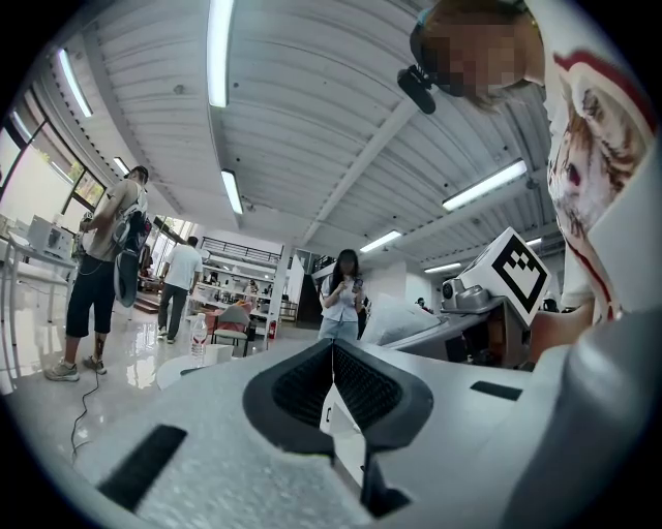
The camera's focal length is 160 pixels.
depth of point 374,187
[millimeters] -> 2320 millimeters.
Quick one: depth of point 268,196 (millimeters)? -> 2861 millimeters.
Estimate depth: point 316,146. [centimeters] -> 174.3 centimeters.
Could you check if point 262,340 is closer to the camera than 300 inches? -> Yep.
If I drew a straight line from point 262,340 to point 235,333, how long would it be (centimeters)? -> 161.5 centimeters.
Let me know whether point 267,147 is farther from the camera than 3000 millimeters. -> Nope.
